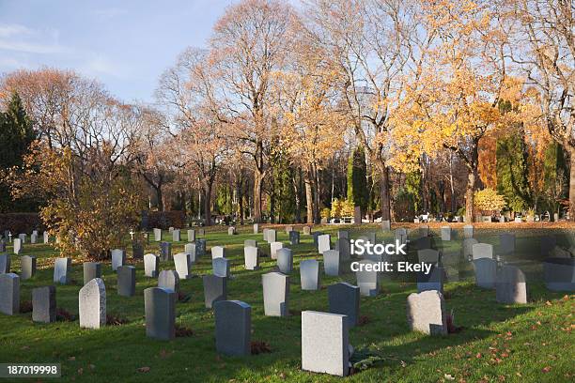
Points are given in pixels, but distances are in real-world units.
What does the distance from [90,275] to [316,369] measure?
9.08 metres

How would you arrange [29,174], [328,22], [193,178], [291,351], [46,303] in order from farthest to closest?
[193,178] > [29,174] > [328,22] > [46,303] > [291,351]

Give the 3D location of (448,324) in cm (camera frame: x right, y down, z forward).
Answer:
(274, 226, 930)

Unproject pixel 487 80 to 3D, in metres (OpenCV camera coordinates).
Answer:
(9.96, -5.55, 27.27)

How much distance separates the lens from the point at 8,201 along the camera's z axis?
136 feet

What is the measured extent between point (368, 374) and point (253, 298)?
611cm

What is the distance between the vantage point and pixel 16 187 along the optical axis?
40562mm

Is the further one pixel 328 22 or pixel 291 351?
pixel 328 22

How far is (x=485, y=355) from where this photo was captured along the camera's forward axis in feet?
25.1

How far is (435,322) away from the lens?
9.07m

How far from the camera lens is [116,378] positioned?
696cm

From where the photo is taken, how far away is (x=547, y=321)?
32.2 ft

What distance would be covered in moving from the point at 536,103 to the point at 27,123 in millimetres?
38684

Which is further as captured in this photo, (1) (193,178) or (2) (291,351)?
(1) (193,178)

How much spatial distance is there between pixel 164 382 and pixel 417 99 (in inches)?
921

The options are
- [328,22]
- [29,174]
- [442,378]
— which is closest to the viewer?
[442,378]

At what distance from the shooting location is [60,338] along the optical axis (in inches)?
357

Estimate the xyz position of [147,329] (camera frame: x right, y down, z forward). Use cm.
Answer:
(-231, 229, 903)

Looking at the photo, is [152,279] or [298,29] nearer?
[152,279]

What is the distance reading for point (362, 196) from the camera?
50.8 meters

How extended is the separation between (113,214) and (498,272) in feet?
42.6

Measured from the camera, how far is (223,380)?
6852 mm

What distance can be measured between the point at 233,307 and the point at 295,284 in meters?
6.45
